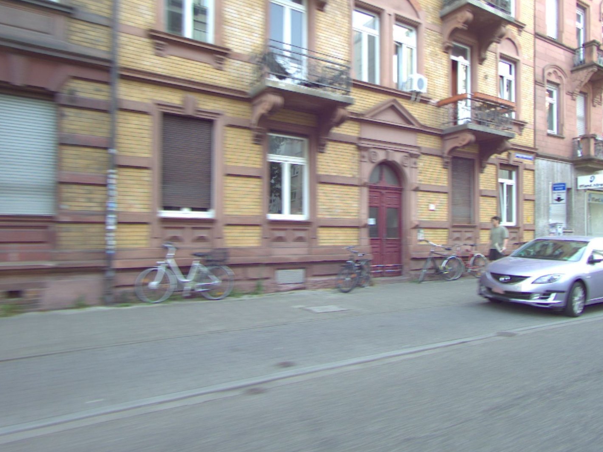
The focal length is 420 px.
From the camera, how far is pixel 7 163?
7.39 meters

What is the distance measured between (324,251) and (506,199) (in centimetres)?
878

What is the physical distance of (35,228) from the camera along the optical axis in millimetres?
7406

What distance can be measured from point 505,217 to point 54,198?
14569 mm

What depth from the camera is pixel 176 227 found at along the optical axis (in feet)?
28.8

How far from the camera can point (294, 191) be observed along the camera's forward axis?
10.7 m

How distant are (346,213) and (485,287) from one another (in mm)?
3950

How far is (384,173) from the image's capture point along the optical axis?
13.1m

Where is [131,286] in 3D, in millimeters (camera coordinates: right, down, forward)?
(-3309, 1125, 8106)

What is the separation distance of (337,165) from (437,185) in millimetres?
3813

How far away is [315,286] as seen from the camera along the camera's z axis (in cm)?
1026

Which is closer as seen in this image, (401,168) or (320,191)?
(320,191)

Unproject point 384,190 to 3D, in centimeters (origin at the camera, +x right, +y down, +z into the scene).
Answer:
(241, -99, 1223)

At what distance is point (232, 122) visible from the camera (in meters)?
9.33

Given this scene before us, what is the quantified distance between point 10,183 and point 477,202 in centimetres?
1292

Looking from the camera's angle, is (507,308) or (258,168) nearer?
(507,308)

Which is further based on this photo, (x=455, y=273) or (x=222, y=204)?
(x=455, y=273)

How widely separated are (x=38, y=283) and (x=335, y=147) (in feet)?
23.6

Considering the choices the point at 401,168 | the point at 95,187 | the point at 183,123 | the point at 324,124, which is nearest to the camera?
the point at 95,187

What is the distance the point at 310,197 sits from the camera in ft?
34.4

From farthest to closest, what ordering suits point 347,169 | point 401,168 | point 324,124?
point 401,168
point 347,169
point 324,124

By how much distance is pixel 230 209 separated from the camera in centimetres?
936

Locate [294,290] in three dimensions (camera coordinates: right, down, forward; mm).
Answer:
(-175, 1437, 9705)
